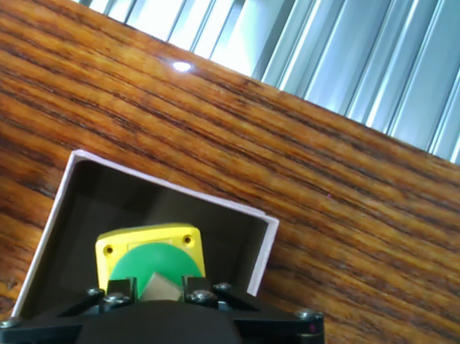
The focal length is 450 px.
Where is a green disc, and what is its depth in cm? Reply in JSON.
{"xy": [154, 258], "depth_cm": 27.1}
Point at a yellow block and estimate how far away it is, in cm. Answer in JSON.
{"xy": [118, 242], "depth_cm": 28.9}
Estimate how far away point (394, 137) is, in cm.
38.1
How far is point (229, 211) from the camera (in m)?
0.358
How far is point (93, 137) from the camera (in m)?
0.369
